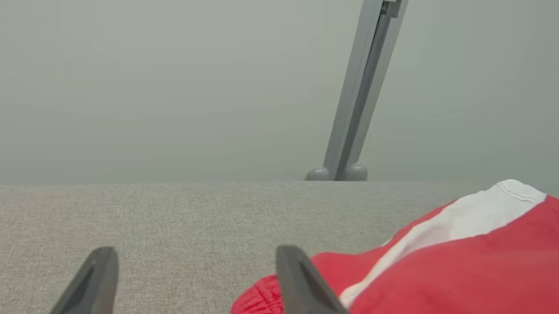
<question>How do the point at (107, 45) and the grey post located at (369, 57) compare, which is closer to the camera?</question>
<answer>the point at (107, 45)</answer>
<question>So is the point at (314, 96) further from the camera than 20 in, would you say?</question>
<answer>yes</answer>
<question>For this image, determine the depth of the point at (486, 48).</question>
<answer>roughly 69.8 cm</answer>
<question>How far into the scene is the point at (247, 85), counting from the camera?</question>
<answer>roughly 60.7 cm</answer>
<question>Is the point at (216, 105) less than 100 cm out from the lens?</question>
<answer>yes</answer>
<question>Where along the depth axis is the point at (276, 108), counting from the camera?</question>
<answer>roughly 63.6 cm</answer>
